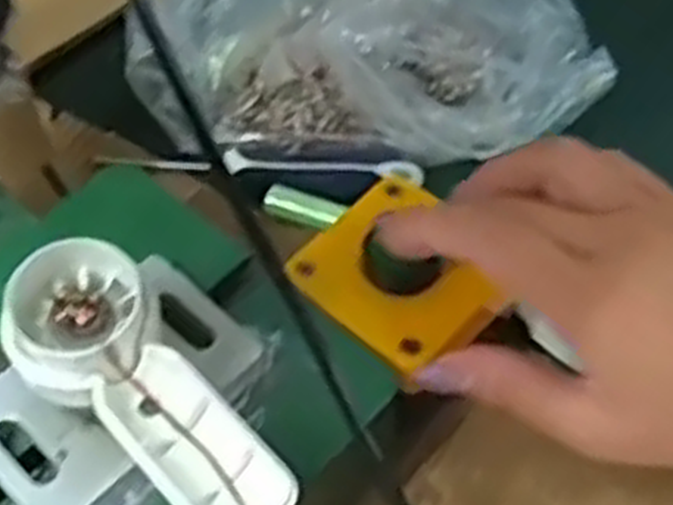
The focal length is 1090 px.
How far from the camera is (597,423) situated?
0.36 metres

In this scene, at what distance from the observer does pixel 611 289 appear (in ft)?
1.13

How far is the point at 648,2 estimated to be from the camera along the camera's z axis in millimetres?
578

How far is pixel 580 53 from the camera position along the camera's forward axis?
19.79 inches

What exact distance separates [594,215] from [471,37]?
0.19m

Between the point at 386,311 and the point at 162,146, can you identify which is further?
the point at 162,146

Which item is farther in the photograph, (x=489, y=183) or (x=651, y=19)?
(x=651, y=19)

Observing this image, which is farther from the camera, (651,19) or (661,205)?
(651,19)

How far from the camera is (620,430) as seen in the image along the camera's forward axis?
1.163 ft

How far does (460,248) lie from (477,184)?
38 millimetres

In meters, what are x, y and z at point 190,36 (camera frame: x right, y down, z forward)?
(-0.071, -0.106, 0.529)

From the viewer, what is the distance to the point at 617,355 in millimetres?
348

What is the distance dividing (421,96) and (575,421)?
0.21 metres

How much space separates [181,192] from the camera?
19.48 inches

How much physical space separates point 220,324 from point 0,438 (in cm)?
8.5

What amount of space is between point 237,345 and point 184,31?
20.0 centimetres

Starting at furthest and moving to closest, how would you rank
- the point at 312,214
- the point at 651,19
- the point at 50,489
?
the point at 651,19 → the point at 312,214 → the point at 50,489

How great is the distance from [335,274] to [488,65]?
0.16 meters

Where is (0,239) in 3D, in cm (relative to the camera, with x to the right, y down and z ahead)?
(-13.3, -0.5, 42.3)

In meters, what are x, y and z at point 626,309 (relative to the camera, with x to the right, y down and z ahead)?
(0.089, 0.018, 0.343)

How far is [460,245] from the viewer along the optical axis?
0.36 meters

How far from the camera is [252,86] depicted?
20.28 inches

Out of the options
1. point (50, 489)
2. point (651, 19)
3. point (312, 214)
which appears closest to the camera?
point (50, 489)
